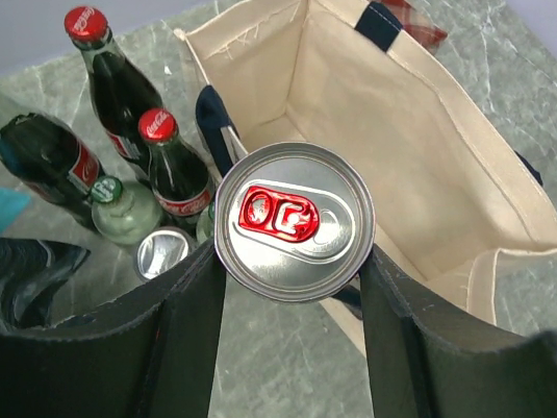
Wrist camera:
<question>Find a cream canvas bag. Give the pixel, then the depth in inches. Answer "n/a" if you can't see it.</question>
<answer><408, 125>, 16.2 inches</answer>
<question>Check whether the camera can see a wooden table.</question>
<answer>no</answer>
<question>Where in the image can you see any beverage? Answer "n/a" if you can't see it.</question>
<answer><295, 221></answer>
